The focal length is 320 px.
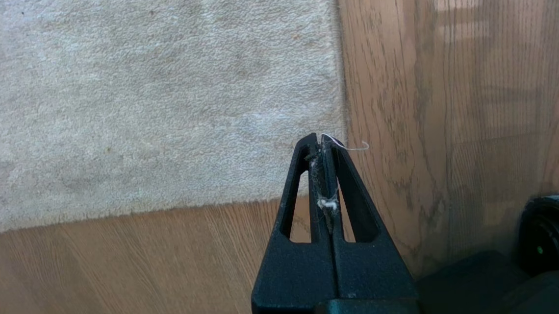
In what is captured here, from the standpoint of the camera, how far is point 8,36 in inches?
16.66

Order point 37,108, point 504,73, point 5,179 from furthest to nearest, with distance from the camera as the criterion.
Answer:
point 5,179
point 37,108
point 504,73

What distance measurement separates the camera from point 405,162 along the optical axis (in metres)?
0.46

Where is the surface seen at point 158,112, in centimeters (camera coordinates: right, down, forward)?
(-16.5, -6.1, 44.6)

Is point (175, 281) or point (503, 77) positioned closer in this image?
point (503, 77)

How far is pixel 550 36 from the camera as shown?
1.234 feet

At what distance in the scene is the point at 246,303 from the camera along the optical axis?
22.92 inches

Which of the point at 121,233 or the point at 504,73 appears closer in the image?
the point at 504,73

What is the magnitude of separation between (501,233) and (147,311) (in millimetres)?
639

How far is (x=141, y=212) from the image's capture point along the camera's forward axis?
20.23 inches

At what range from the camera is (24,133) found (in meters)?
0.48

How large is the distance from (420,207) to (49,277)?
67.0cm

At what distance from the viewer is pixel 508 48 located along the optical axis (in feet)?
1.27

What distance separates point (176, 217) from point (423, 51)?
43.7 centimetres

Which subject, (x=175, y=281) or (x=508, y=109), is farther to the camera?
(x=175, y=281)

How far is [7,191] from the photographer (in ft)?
1.71

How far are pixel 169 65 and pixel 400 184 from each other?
36.4 cm

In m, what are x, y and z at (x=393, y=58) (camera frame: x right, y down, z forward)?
(0.146, -0.126, 0.404)

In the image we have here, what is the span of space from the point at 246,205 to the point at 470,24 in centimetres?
39.0

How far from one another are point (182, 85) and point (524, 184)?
0.51 meters

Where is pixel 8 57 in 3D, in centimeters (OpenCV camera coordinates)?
(-35.7, -13.1, 43.4)

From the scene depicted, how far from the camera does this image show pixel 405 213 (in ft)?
1.60

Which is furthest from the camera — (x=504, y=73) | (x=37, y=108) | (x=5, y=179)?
(x=5, y=179)
